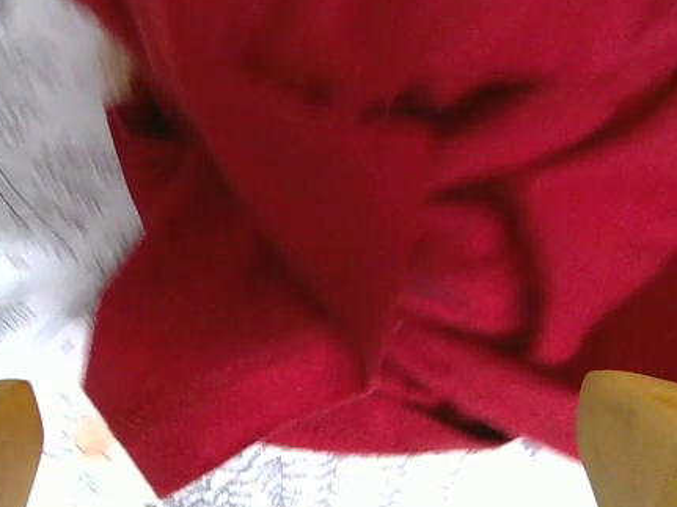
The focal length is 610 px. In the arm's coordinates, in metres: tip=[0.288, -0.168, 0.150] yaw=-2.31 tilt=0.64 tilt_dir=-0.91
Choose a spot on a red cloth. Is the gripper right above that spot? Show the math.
Red cloth: pixel (453, 135)
Where the gripper would land: (275, 360)
Error right in the picture ≈ 0.055 m
Error up in the picture ≈ 0.063 m
Picture right, in the arm's axes = (cos(yaw), sin(yaw)) = (cos(-2.31), sin(-2.31)) = (-0.674, -0.739)
Picture up, in the arm's axes = (-sin(yaw), cos(yaw)) = (0.739, -0.674)
Move = error right × picture right + error up × picture up = 0.055 × (-0.674, -0.739) + 0.063 × (0.739, -0.674) = (0.009, -0.083) m
Goal = tip + move = (0.288, -0.168) + (0.009, -0.083) = (0.297, -0.251) m
Distance to move = √(0.009² + (-0.083)²) = 0.083 m
Lined up (within 0.02 m)? 0.083 ≥ 0.02, so no
